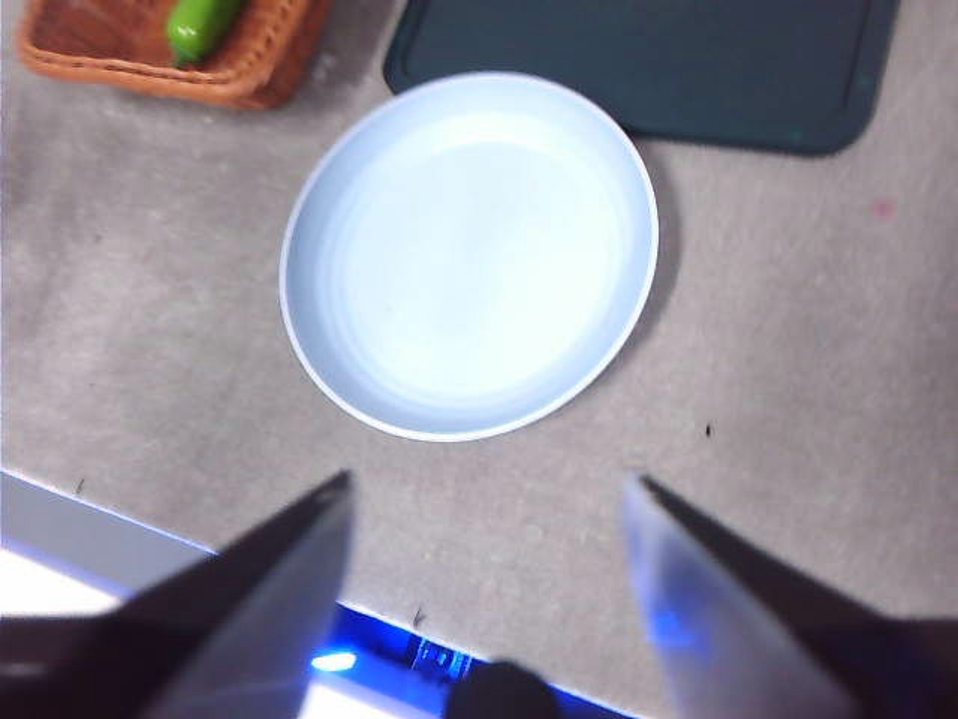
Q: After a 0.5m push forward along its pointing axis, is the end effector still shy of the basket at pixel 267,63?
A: No.
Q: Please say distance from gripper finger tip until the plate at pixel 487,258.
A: Around 0.254m.
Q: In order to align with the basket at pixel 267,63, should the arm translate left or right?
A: Left.
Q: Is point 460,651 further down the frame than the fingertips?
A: Yes.
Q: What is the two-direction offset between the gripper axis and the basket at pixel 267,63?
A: 0.118m to the left, 0.087m up.
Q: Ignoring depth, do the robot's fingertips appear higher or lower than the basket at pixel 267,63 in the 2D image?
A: Lower.
